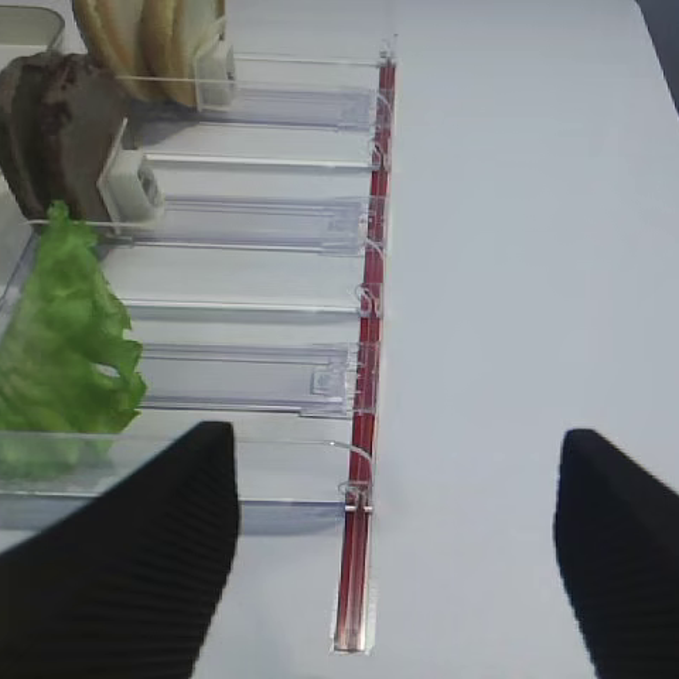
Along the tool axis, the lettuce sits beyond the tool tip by 5.7 in.
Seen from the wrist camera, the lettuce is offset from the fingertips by 5.3 in left.
